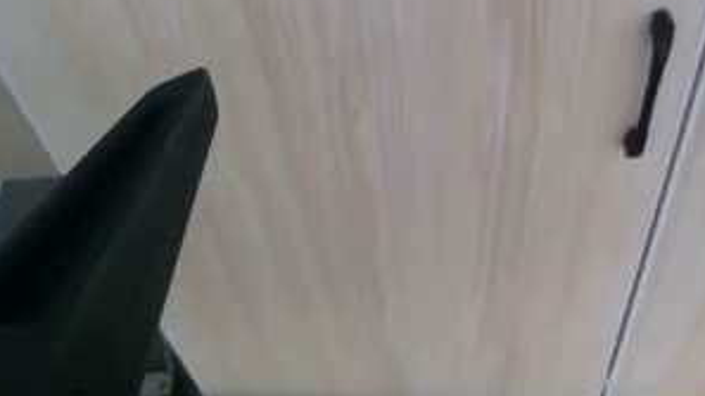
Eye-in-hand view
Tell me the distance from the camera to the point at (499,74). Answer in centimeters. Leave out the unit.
53.7
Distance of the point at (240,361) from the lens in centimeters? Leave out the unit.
96.6
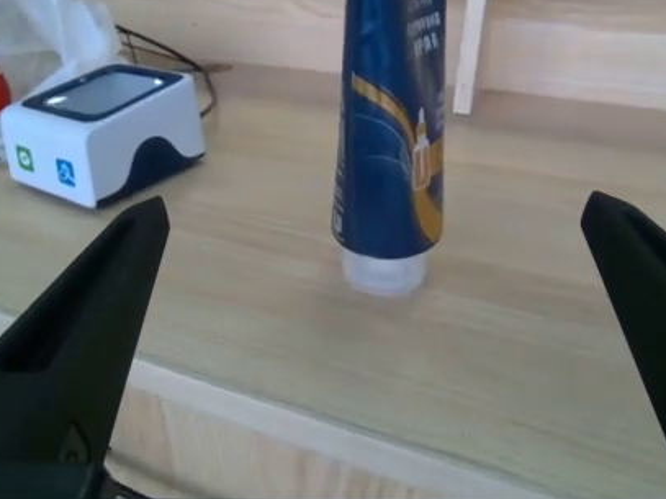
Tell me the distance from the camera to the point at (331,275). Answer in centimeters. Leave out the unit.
30.8
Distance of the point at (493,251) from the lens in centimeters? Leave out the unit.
32.3
